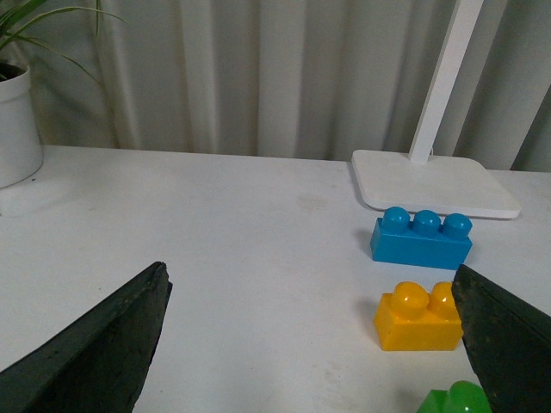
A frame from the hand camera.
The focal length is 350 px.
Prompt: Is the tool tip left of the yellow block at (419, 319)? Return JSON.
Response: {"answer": true}

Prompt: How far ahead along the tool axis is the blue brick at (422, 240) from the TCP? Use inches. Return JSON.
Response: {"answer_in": 8.7}

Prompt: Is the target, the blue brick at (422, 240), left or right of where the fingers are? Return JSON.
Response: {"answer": "right"}

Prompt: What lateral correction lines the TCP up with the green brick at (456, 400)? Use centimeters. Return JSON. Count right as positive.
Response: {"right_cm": 10.0}

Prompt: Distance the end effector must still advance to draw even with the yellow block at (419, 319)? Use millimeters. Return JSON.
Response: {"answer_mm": 114}

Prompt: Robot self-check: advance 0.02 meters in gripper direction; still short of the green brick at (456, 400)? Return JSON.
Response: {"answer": true}

